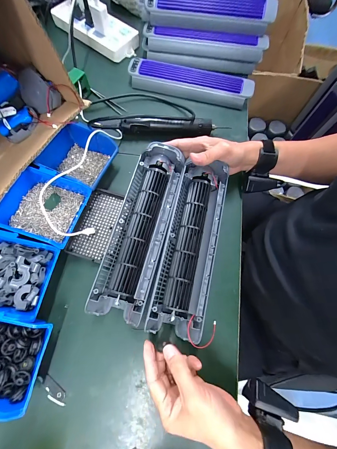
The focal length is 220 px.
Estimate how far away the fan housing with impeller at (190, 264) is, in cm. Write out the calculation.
Endpoints: (216, 162), (176, 335)
Real size ≈ 31.0 cm
Size in pixels = √((216 - 176)² + (335 - 162)²) = 178 px
Depth = focal length · real size / size in pixels = 220 · 31.0 / 178 = 38.3 cm
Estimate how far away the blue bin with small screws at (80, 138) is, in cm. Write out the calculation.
Endpoints: (50, 141), (108, 166)
Real size ≈ 12.6 cm
Size in pixels = √((108 - 50)² + (166 - 141)²) = 63 px
Depth = focal length · real size / size in pixels = 220 · 12.6 / 63 = 44.0 cm
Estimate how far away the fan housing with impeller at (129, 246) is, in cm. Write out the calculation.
Endpoints: (159, 142), (105, 314)
Real size ≈ 31.5 cm
Size in pixels = √((159 - 105)² + (314 - 142)²) = 180 px
Depth = focal length · real size / size in pixels = 220 · 31.5 / 180 = 38.5 cm
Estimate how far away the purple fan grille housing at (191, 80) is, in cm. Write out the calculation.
Endpoints: (128, 71), (252, 96)
Real size ≈ 30.5 cm
Size in pixels = √((252 - 128)² + (96 - 71)²) = 126 px
Depth = focal length · real size / size in pixels = 220 · 30.5 / 126 = 53.3 cm
